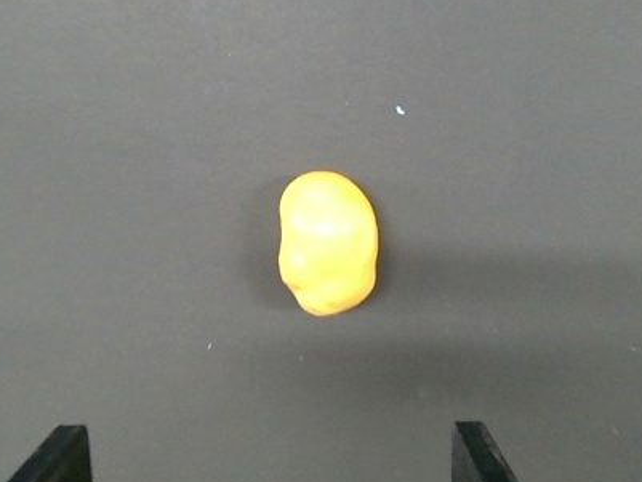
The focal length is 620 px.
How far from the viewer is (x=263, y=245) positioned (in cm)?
43.5

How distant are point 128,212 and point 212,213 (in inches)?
2.28

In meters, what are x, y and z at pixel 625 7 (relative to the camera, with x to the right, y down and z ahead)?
(0.197, -0.151, 0.399)

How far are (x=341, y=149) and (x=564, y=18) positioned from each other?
0.17m

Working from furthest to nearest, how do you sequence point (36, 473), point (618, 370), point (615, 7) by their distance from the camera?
point (618, 370), point (615, 7), point (36, 473)

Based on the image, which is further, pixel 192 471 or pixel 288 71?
pixel 192 471

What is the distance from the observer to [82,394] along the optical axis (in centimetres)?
45.9

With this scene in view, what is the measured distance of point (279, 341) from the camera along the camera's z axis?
0.45 metres

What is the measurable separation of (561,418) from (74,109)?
0.41m

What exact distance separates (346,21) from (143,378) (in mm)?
290

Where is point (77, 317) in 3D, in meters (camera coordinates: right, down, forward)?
(-0.176, 0.055, 0.445)

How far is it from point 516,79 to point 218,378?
0.29 m

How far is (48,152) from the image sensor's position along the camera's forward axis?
419 mm

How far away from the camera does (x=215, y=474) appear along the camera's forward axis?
18.61 inches

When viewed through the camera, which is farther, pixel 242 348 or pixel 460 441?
pixel 242 348

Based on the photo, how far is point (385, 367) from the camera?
1.490 feet

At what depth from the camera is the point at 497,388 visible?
457 mm

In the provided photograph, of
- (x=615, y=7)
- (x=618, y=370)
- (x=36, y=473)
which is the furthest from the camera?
(x=618, y=370)

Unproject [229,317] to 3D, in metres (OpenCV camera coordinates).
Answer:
(-0.066, 0.055, 0.446)

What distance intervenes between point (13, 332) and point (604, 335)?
42.7 cm

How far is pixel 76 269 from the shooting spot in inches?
17.23

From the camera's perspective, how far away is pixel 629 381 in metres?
0.46
